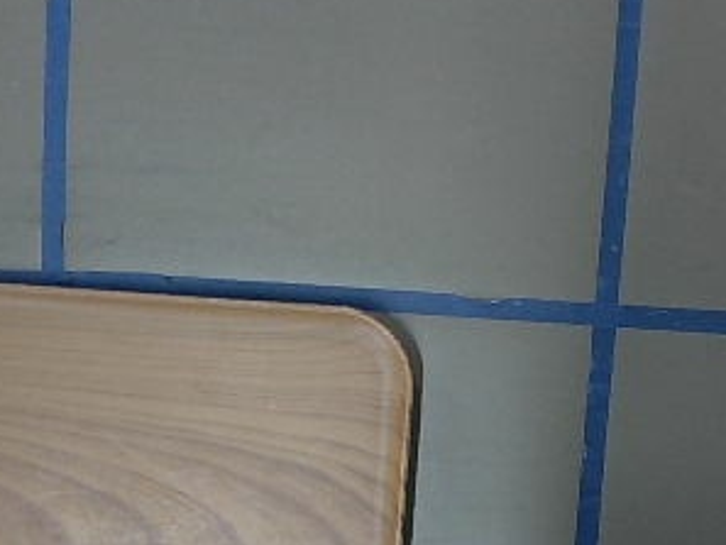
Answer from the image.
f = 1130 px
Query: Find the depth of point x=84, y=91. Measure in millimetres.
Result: The camera is 507 millimeters from point x=84, y=91.
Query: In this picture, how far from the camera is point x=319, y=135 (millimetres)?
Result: It's roughly 498 millimeters from the lens.
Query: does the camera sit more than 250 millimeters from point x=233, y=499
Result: yes
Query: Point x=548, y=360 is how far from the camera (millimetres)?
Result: Roughly 490 millimeters.
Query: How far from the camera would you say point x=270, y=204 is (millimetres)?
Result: Somewhere near 501 millimeters.
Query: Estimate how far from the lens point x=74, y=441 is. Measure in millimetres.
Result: Approximately 508 millimeters.
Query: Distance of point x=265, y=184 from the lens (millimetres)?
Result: 501 millimeters, roughly.
